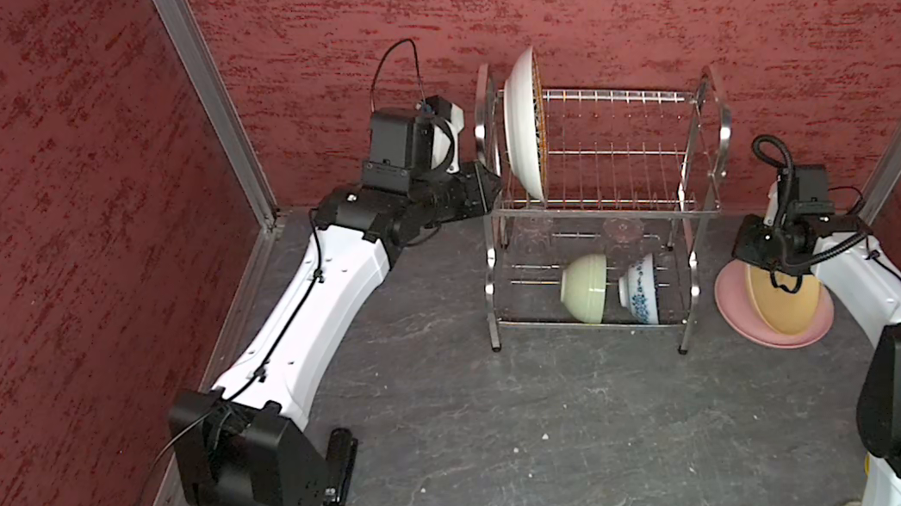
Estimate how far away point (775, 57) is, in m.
0.997
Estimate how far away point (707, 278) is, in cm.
113.2
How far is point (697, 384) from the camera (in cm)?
100.3
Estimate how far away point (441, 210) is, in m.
0.698
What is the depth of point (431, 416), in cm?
96.2
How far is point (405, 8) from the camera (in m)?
0.935
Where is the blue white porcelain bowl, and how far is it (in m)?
(637, 291), 0.946 m
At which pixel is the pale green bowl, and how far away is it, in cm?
(582, 286), 94.8 cm
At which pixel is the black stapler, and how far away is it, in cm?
(343, 445), 90.5 cm
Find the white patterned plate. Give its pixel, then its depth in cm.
(520, 101), 74.9 cm
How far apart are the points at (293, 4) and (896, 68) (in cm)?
96.3
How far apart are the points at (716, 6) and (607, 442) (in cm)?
67.2
